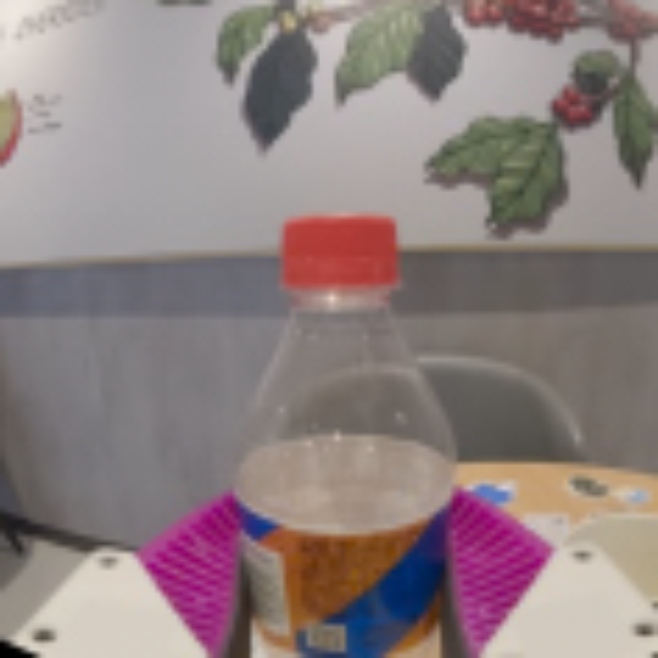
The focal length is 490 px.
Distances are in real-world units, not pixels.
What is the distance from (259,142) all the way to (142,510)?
3.920 ft

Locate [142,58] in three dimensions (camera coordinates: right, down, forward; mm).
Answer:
(-549, -769, 1176)

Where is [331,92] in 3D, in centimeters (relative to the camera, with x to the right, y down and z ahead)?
(0.4, -60.8, 115.4)

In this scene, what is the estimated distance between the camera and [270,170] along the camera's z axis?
1200 mm

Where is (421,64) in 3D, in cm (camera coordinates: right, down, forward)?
(23.7, -68.7, 112.2)

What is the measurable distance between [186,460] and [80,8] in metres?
1.48

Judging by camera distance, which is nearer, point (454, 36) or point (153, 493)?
point (454, 36)

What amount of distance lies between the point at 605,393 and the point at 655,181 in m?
0.63

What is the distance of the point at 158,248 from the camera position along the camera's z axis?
1.26m

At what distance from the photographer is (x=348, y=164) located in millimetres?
1181

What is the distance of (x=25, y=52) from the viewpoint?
119.6 centimetres

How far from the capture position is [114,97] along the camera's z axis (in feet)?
3.94

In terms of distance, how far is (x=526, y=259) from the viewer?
3.975 ft

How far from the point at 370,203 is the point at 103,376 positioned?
941 millimetres

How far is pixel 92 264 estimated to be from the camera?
1291mm

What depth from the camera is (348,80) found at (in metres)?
1.15

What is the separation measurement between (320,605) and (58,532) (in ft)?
6.17

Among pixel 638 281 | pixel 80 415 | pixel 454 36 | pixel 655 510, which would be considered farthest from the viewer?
pixel 80 415

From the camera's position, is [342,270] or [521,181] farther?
[521,181]

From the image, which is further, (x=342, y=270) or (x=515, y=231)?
(x=515, y=231)

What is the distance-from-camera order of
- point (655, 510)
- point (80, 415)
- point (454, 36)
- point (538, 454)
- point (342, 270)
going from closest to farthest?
point (342, 270), point (655, 510), point (538, 454), point (454, 36), point (80, 415)

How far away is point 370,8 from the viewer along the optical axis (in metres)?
1.10

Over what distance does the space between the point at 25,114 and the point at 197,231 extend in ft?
2.51
